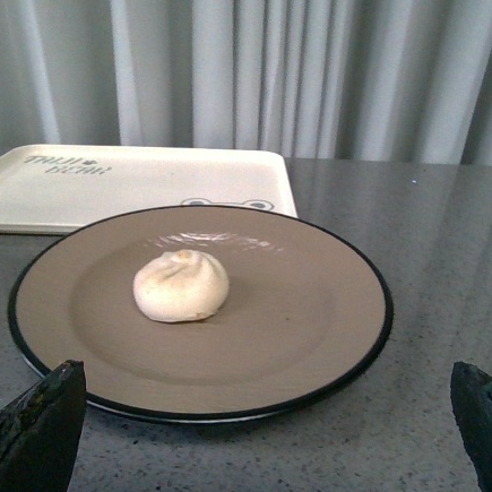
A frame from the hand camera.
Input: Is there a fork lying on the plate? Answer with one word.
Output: No
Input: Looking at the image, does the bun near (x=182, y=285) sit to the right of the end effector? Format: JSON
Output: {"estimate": false}
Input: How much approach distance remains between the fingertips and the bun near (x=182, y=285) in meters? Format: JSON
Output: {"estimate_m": 0.15}
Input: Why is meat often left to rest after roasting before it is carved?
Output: Resting helps the meat hold on to its juices when it is cut.
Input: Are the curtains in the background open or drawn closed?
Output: Drawn closed
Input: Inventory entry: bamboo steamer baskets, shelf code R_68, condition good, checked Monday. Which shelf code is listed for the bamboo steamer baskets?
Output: R_68
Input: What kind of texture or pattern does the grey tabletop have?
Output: Fine speckles
